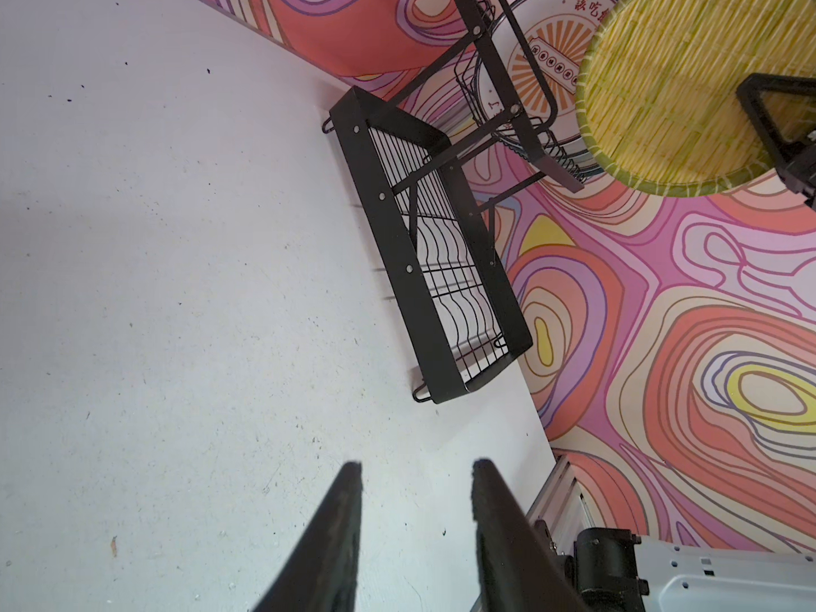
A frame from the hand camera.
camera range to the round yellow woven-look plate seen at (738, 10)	30 cm
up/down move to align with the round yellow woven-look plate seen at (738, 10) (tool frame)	13 cm up
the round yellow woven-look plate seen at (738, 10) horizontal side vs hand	right
